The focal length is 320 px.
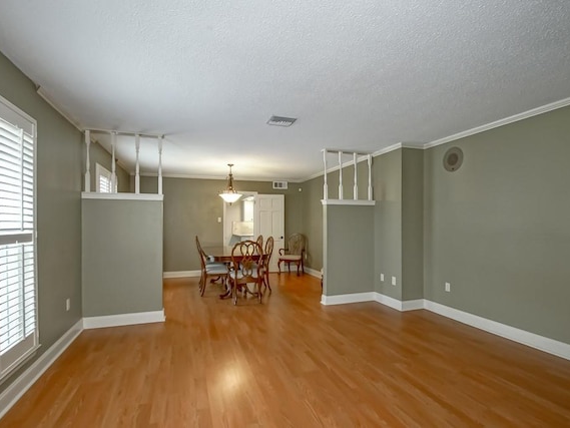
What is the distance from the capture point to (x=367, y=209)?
532 centimetres

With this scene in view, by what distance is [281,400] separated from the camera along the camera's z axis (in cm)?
236

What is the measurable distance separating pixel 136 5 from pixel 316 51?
3.56ft

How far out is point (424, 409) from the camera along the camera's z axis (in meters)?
2.21

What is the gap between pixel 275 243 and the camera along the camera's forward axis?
325 inches

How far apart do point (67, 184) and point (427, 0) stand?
3.72 m

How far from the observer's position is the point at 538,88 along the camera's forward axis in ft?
8.83

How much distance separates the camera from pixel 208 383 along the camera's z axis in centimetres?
263

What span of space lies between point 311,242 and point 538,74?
5904mm

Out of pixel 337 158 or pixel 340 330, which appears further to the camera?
pixel 337 158

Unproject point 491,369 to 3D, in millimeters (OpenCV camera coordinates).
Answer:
(1854, 1394, 2797)

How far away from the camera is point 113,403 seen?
2354 millimetres

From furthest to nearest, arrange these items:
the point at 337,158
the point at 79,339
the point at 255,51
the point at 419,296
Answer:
1. the point at 337,158
2. the point at 419,296
3. the point at 79,339
4. the point at 255,51

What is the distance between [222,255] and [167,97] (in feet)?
10.4

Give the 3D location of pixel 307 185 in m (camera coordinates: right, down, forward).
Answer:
(0.58, -0.73, 8.30)

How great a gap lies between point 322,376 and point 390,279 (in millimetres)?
2623

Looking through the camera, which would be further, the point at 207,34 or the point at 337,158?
the point at 337,158

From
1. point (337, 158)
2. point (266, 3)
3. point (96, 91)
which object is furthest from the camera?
point (337, 158)

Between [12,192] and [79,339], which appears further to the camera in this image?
[79,339]

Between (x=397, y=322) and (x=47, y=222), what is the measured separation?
161 inches

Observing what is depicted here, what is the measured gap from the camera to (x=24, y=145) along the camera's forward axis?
249 centimetres

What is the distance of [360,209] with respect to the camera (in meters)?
5.27

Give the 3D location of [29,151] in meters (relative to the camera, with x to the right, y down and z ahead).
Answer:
(-2.02, -0.49, 2.58)
